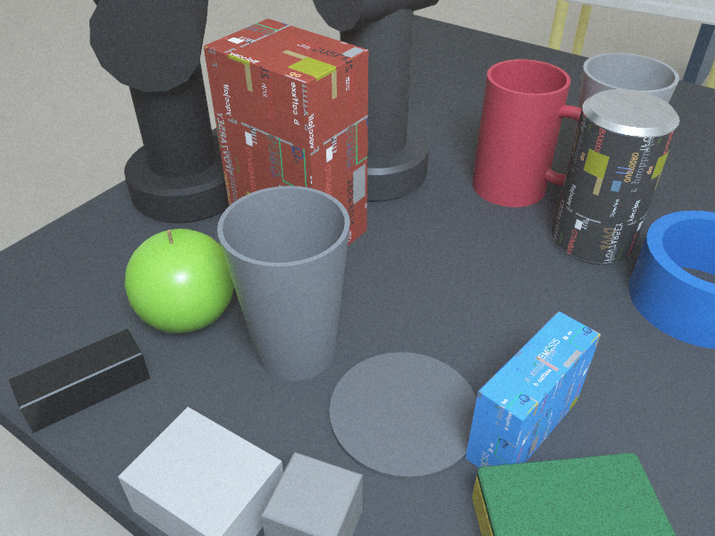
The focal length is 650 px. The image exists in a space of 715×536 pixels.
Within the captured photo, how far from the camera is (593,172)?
47.3cm

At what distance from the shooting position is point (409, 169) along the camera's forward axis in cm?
57.2

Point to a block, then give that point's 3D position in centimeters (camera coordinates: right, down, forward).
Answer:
(79, 380), at (-17.1, 6.9, 40.2)

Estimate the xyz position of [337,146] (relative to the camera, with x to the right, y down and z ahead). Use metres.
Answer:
(-0.014, -0.087, 0.469)

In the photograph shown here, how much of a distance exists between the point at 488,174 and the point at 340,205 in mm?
222

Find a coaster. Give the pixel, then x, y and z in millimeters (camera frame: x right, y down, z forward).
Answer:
(403,415), at (29, 92, 408)

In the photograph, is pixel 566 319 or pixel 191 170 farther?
pixel 191 170

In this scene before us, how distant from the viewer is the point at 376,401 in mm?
417

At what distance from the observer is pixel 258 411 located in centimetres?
41.6

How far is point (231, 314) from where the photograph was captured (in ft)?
1.577

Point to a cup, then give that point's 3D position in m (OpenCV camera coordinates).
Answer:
[290, 291], at (-0.037, 0.013, 0.368)

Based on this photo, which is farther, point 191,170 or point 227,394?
point 191,170

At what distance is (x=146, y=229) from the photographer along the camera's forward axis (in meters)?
0.558

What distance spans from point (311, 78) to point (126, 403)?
0.240 metres

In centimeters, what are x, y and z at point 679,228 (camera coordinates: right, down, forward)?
(24.2, -3.0, 49.1)

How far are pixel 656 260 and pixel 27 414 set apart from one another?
419 mm

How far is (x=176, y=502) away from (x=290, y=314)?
0.118 m

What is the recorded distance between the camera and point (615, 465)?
35.2 centimetres

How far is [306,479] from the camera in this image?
1.104ft

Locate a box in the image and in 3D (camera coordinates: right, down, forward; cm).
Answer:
(531, 393), at (9.2, 6.6, 34.5)

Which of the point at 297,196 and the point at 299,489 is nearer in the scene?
the point at 299,489
